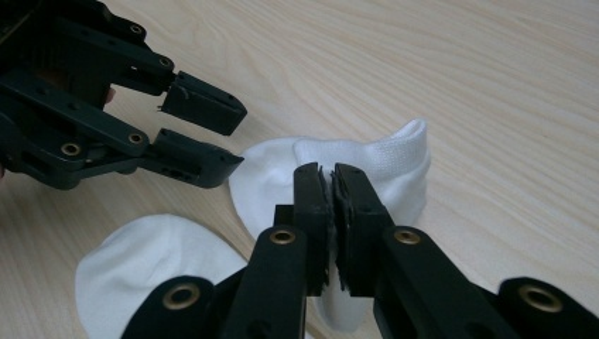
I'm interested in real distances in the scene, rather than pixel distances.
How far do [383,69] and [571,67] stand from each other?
133mm

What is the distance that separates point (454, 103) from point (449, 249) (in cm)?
10.3

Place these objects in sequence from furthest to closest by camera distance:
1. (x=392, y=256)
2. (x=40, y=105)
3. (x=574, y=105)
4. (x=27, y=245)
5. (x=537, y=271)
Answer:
(x=574, y=105)
(x=27, y=245)
(x=537, y=271)
(x=40, y=105)
(x=392, y=256)

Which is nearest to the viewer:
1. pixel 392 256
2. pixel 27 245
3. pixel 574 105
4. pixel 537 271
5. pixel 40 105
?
pixel 392 256

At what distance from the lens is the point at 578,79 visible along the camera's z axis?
21.4cm

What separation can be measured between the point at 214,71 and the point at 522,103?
22.4 cm

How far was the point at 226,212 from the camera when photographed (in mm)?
184

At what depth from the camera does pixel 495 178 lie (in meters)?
0.183

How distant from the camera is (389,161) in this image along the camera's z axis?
11.4 cm

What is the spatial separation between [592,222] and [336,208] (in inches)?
6.70

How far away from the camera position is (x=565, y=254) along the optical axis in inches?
6.29

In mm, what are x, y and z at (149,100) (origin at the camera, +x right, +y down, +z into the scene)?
(-114, -52, 232)

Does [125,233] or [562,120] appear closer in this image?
[125,233]

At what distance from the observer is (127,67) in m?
0.144

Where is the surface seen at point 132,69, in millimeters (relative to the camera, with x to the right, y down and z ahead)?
(-81, -48, 148)

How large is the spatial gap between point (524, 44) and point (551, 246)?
0.522 ft

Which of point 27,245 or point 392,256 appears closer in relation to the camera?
point 392,256

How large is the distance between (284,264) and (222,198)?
0.135 meters

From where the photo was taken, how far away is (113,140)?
11.7 cm

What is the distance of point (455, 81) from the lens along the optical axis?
0.724 feet

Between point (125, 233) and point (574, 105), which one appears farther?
point (574, 105)

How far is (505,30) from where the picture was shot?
0.242m

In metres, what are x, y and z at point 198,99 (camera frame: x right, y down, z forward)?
(-0.052, -0.036, 0.157)
